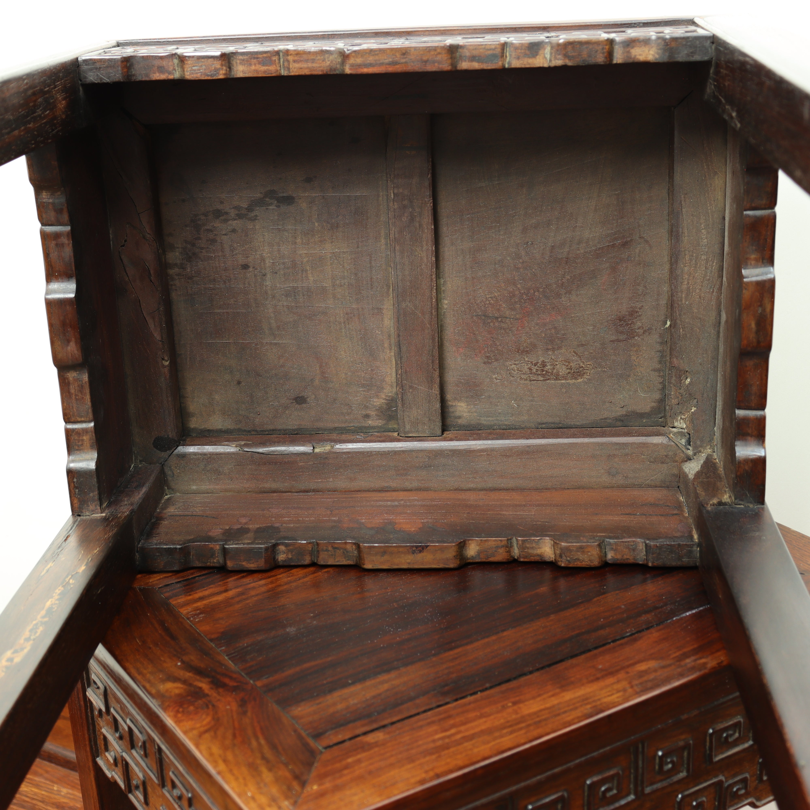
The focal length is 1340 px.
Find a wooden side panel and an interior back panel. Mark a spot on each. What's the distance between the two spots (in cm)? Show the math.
Wooden side panel: pixel (418, 529), depth ≈ 100.2 cm
Interior back panel: pixel (552, 266), depth ≈ 102.3 cm
Gap across the image ≈ 22.5 cm
Depth gap = 102.3 − 100.2 = 2.1 cm
Straight-line distance = √(gap across the image² + depth gap²) = √(22.5² + 2.1²) = 22.6 cm
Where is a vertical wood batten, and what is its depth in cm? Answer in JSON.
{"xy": [696, 270], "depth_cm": 100.4}
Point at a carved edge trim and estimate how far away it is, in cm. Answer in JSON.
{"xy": [394, 53], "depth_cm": 88.0}
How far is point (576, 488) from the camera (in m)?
1.047
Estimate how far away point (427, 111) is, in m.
0.984
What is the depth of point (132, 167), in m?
1.010
